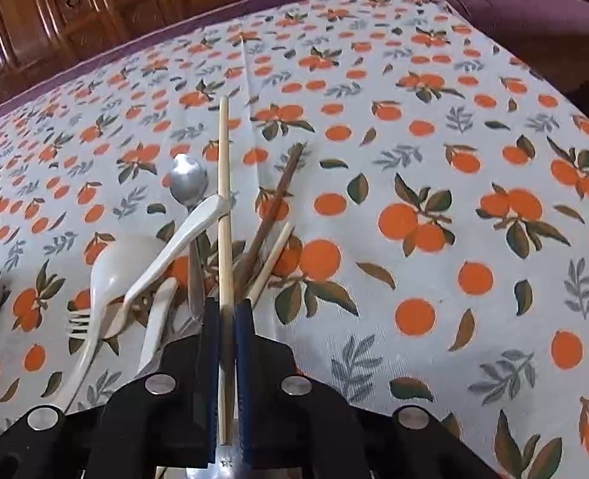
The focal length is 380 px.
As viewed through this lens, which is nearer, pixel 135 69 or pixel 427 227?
pixel 427 227

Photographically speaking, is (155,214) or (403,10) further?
(403,10)

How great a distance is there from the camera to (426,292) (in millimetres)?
190

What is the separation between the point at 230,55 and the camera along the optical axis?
0.441 meters

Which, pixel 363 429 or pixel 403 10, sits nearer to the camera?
pixel 363 429

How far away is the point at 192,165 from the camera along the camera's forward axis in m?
0.273

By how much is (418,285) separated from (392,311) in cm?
2.1

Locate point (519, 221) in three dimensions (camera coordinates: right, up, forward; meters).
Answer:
(0.142, 0.009, 0.204)

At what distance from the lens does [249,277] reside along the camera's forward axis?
0.217 metres

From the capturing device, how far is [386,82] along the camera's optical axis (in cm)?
32.6

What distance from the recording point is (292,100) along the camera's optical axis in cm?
33.6

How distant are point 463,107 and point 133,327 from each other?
11.86 inches

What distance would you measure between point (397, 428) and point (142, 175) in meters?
0.300

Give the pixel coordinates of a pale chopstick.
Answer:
(225,158)

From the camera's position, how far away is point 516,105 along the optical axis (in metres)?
0.273

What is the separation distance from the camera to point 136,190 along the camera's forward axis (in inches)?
11.63

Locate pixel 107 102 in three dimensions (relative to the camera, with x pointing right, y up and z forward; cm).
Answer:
(-25.1, 18.9, 44.4)

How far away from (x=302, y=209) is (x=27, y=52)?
4.708ft
